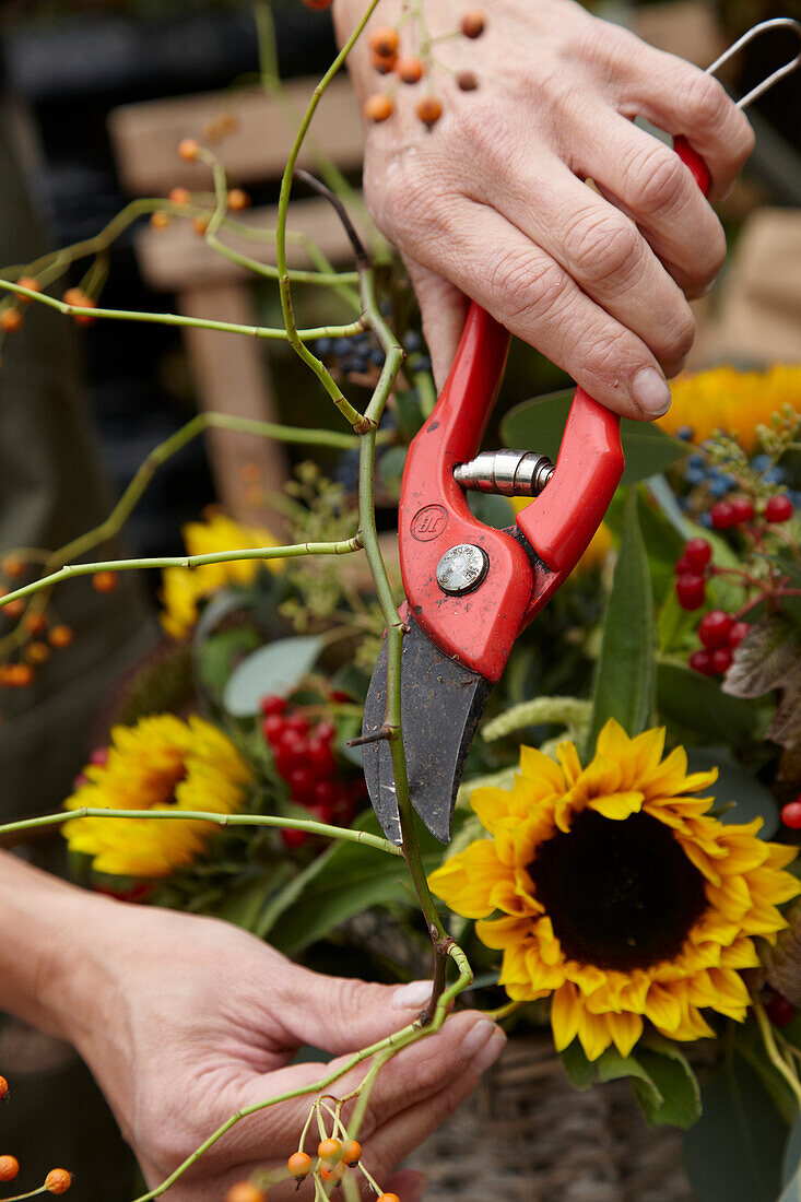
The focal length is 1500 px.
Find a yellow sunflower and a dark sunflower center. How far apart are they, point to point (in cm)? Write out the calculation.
Yellow sunflower: at (619, 891), depth ~ 47.9 cm
Dark sunflower center: at (619, 891), depth ~ 47.9 cm
Offset in the image plane ~ 0.0 cm
Depth offset = 47.9 - 47.9 = 0.0 cm
Straight-line distance = sqrt(offset in the image plane**2 + depth offset**2) = sqrt(0.0**2 + 0.0**2) = 0.0 cm
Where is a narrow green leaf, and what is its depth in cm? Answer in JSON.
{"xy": [626, 638], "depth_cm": 49.4}
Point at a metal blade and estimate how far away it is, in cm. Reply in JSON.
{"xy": [425, 732], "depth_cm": 43.5}
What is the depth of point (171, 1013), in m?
0.483
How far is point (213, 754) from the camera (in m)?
0.583
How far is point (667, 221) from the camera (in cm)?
46.1
